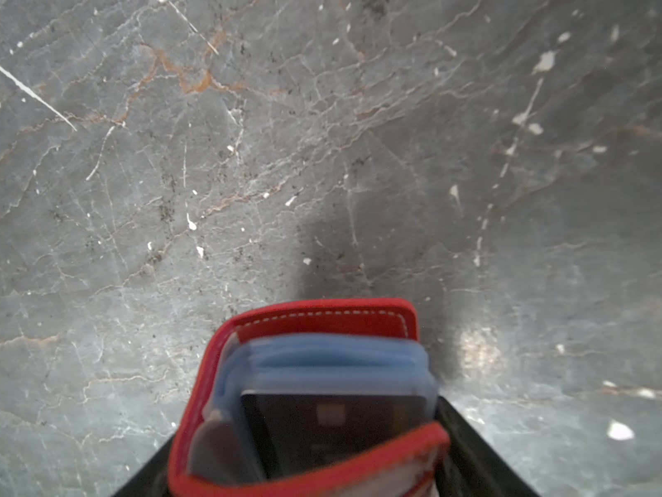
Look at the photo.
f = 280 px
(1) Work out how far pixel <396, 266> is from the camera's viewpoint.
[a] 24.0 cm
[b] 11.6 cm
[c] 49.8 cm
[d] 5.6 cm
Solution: b
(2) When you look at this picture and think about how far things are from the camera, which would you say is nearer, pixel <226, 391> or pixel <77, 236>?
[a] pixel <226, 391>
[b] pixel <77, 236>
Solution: a
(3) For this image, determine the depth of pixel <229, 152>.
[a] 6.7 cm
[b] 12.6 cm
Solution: b
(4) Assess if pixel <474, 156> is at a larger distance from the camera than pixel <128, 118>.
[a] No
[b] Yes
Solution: a
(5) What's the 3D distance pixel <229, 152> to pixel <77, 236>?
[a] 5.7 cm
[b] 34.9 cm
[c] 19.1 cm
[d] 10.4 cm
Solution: d
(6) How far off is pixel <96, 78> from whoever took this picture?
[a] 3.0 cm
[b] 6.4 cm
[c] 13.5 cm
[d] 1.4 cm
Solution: c
